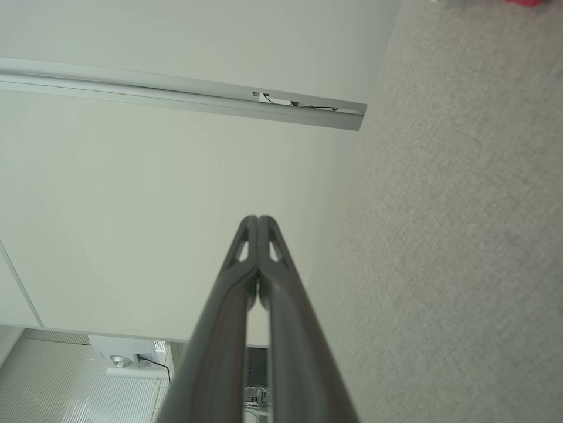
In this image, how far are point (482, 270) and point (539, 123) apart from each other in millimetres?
80

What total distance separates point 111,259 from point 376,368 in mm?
906

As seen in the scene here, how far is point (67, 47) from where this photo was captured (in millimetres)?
542

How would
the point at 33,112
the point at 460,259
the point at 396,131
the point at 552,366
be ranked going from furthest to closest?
1. the point at 33,112
2. the point at 396,131
3. the point at 460,259
4. the point at 552,366

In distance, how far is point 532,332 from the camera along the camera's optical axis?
13.6 cm

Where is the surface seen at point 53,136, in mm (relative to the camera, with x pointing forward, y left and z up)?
(648, 553, 184)

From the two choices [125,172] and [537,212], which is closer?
[537,212]

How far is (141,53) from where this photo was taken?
55.7cm

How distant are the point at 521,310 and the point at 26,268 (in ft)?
4.144

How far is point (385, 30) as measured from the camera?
56.4 cm

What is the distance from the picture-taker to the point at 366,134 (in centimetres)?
35.1

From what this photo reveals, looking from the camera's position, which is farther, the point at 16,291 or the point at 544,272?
the point at 16,291

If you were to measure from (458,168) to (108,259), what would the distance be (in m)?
1.000

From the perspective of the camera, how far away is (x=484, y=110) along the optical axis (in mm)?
172

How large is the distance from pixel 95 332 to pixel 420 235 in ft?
4.277

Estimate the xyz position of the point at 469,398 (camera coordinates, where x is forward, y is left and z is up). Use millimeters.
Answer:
(165, -106, -106)

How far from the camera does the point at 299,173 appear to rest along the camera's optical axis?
2.440 ft

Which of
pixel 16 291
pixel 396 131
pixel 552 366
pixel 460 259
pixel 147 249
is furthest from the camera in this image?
pixel 16 291

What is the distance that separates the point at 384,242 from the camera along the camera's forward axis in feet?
0.877

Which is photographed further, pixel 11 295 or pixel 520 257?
pixel 11 295

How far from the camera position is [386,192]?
0.898 ft

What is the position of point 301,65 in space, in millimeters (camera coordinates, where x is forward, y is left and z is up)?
(591, -41, 302)

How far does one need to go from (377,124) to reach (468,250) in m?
0.187
